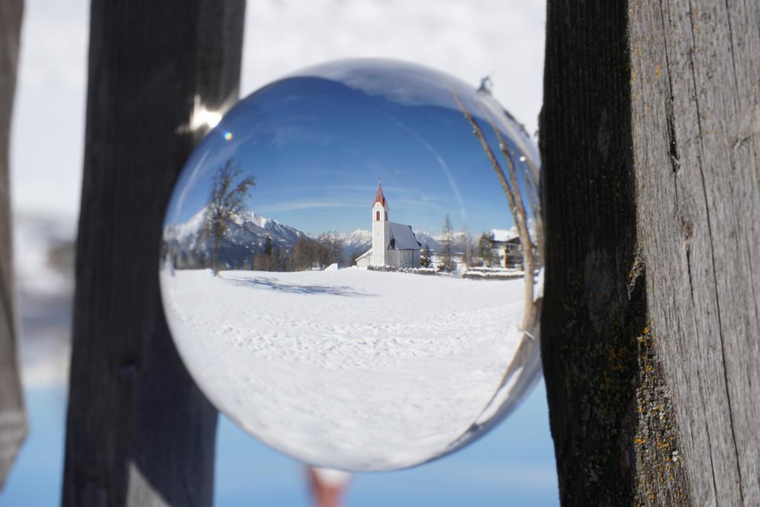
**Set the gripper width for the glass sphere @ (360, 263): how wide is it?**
8.0 cm

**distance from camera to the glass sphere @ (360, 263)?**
19.4 cm

